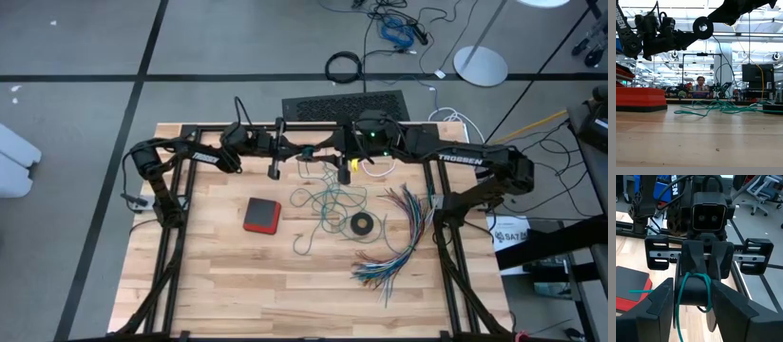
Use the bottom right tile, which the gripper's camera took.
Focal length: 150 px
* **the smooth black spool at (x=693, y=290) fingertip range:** 0.8 in.
